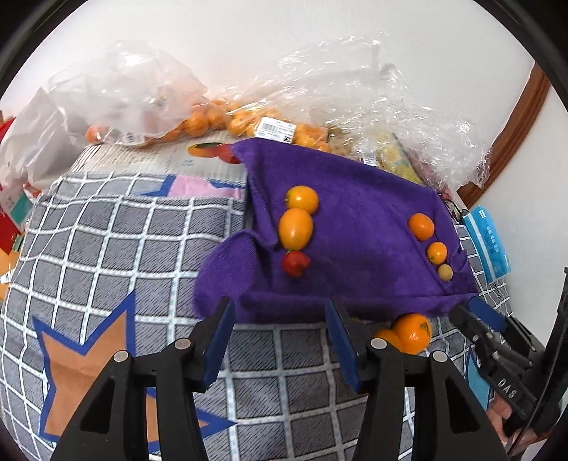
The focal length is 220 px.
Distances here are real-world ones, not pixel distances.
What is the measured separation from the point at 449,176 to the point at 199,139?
44.8 cm

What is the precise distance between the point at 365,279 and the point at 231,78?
1.220 ft

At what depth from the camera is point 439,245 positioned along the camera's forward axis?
9.68 inches

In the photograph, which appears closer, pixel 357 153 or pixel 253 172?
pixel 253 172

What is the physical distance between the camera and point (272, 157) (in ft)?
0.841

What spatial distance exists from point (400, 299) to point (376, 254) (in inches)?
2.95

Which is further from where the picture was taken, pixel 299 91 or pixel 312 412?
pixel 299 91

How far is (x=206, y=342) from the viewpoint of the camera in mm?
76

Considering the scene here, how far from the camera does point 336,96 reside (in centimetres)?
28.4

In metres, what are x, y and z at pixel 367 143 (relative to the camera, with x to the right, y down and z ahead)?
(0.142, -0.168, 0.309)

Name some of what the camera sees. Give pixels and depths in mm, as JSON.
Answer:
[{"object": "grey checked cover", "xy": [106, 248], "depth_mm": 159}, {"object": "purple towel", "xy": [355, 212], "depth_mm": 267}, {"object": "small red fruit", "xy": [295, 263], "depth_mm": 181}]

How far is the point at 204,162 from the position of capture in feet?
0.836

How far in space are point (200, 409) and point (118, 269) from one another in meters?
0.135

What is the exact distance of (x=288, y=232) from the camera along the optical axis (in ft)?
0.638

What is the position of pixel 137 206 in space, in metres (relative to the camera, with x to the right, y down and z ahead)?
(-0.149, -0.042, 0.192)

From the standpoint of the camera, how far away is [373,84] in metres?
0.274

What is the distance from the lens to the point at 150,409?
0.103 m

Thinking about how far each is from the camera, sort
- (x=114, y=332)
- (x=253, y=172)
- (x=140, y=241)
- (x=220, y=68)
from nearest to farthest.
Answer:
(x=114, y=332)
(x=140, y=241)
(x=253, y=172)
(x=220, y=68)
